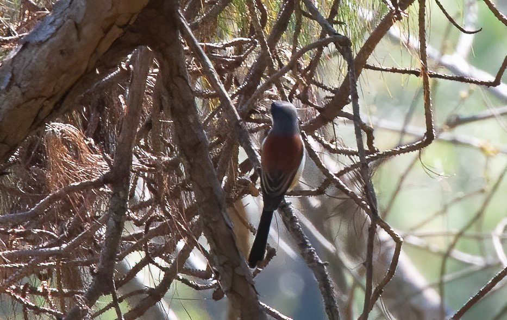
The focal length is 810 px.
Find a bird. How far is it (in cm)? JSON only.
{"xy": [277, 169], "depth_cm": 99.8}
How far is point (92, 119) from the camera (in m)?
1.156
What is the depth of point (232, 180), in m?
1.093
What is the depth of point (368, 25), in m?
1.142
